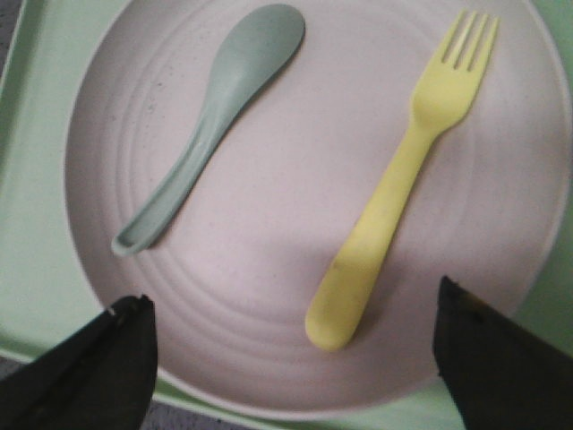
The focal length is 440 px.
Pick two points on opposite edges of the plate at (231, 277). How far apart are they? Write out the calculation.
True size: about 21.4 cm
Opposite edges: (67, 209), (563, 209)
Size in the image = 563 - 67 = 496 px
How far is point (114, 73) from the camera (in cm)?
23.2
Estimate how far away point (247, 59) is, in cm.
21.9
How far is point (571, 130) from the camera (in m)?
0.17
